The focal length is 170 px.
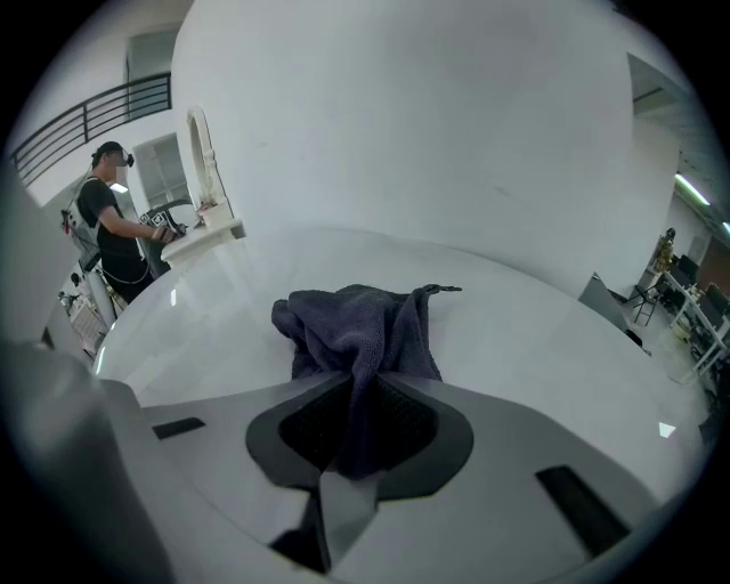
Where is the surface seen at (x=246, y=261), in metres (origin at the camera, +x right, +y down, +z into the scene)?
(-0.240, -0.052, 0.303)

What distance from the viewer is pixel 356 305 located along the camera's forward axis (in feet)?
0.395

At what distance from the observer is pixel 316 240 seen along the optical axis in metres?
0.344

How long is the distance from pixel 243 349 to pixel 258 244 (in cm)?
32.6

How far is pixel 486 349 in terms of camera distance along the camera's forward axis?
4.83 inches

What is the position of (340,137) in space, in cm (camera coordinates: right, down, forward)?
(-5.0, -28.4, 26.2)

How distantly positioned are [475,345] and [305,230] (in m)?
0.417

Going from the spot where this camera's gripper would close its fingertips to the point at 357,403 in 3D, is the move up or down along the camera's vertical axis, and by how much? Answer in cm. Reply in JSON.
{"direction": "down", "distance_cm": 2.0}

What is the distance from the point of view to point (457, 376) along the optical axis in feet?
0.358

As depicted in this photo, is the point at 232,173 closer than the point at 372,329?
No

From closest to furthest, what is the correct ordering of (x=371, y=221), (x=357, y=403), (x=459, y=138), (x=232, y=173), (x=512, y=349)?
(x=357, y=403), (x=512, y=349), (x=459, y=138), (x=371, y=221), (x=232, y=173)

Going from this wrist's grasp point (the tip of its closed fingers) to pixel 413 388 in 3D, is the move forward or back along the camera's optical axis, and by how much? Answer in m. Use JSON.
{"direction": "back", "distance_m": 0.029}

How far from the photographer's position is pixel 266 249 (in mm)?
343

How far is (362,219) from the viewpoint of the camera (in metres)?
0.343

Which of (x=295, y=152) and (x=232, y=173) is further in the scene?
(x=232, y=173)

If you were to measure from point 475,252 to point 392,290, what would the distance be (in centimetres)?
16.3

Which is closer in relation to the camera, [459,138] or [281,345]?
[281,345]

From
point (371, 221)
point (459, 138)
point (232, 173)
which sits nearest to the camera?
point (459, 138)

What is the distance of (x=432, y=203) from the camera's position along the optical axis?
0.247 m

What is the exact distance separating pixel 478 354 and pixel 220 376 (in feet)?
0.731

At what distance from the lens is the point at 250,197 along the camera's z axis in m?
0.580

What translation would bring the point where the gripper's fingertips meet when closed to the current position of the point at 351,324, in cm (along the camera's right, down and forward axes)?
(-0.3, -2.8, 0.7)

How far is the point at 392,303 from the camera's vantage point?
4.80 inches

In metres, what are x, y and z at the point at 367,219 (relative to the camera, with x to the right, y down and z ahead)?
(0.002, -0.139, 0.335)

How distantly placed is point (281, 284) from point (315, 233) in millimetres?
200

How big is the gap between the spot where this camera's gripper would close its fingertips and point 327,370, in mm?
21

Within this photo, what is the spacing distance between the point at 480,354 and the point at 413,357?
62 millimetres
